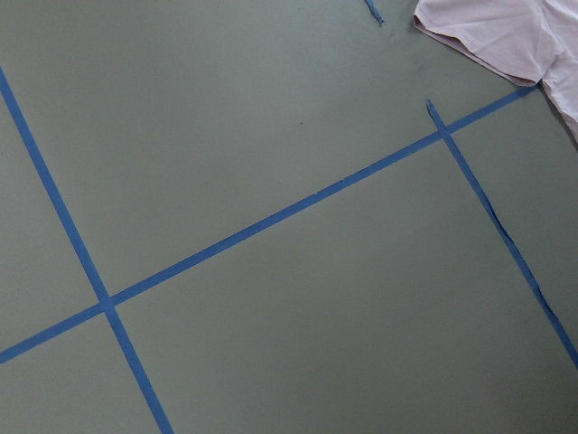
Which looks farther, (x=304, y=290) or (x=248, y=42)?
(x=248, y=42)

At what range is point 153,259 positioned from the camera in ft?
1.370

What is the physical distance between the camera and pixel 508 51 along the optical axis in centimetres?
50.6

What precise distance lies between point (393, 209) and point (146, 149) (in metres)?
0.268

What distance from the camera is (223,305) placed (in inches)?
16.50

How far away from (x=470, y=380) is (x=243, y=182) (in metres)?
0.315

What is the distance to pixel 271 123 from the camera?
455 millimetres

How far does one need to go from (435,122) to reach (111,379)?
43.3cm

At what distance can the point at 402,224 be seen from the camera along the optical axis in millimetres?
456

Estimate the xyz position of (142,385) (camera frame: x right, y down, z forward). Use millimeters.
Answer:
(-139, 157, 398)

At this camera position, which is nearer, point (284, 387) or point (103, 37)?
point (284, 387)

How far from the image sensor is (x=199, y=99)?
0.450 metres

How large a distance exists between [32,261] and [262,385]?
0.828 ft

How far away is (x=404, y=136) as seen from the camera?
473 mm

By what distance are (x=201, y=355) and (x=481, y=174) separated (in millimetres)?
362

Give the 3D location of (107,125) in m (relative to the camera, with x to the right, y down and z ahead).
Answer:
(-0.187, -0.097, 0.433)

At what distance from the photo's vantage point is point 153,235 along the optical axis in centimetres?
42.1

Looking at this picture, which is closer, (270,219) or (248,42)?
(270,219)

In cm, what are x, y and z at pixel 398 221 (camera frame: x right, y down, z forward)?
(11.9, 0.3, 45.6)

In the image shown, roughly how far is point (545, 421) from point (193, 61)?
0.538 metres

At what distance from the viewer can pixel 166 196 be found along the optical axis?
1.407 feet
